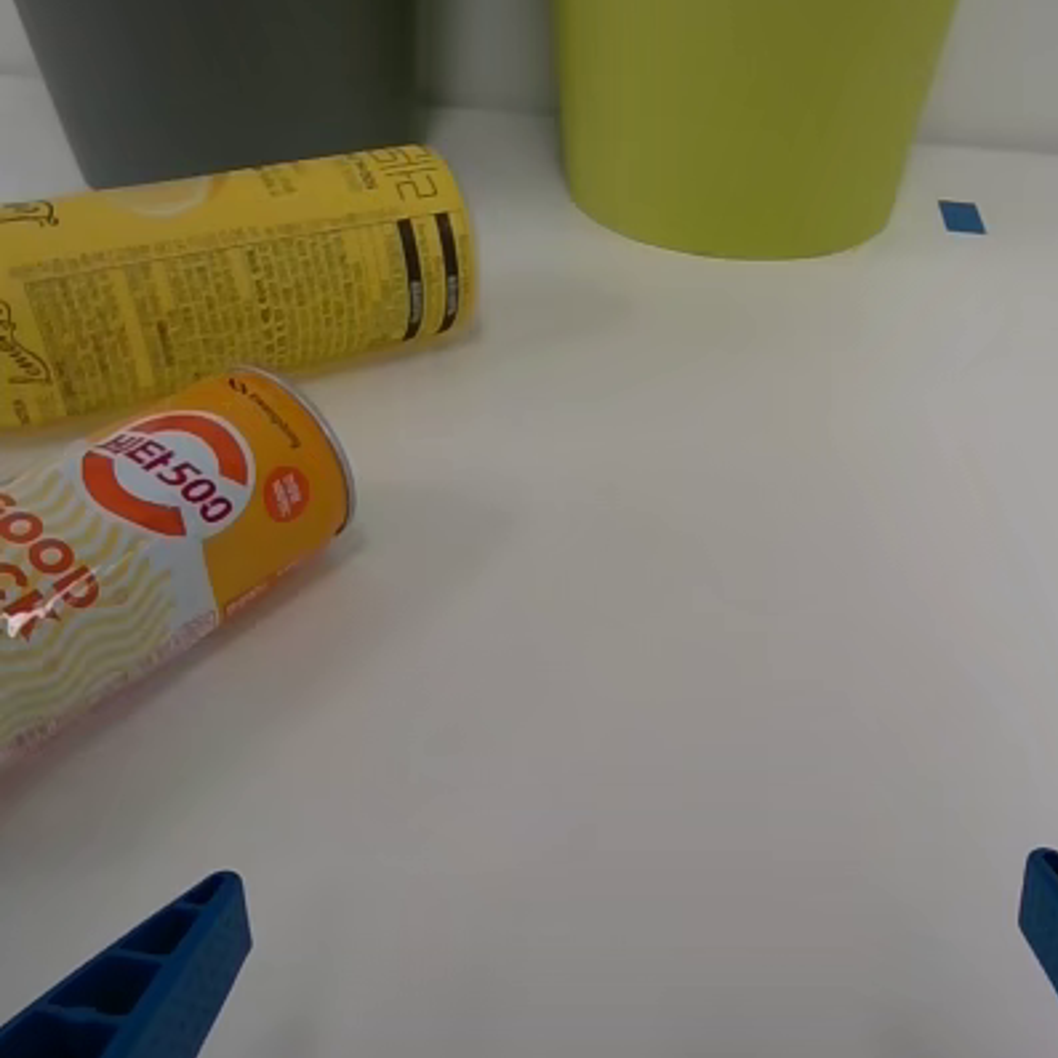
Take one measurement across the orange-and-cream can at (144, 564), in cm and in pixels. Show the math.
Physical span ≈ 5.0 cm
Opposite edges: (72, 449), (193, 641)
Span in the image = √((193 − 72)² + (641 − 449)²) = 227 px
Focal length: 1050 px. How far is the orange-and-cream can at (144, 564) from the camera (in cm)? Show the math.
Depth = focal length × physical span ÷ span in the image = 1050 × 5.0 ÷ 227 = 23.1 cm
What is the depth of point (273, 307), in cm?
32.6
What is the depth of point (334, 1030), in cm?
19.3
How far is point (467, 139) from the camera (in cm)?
54.3
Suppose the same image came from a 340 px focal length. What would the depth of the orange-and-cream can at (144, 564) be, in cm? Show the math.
Depth = focal length × physical span ÷ span in the image = 340 × 5.0 ÷ 227 = 7.5 cm
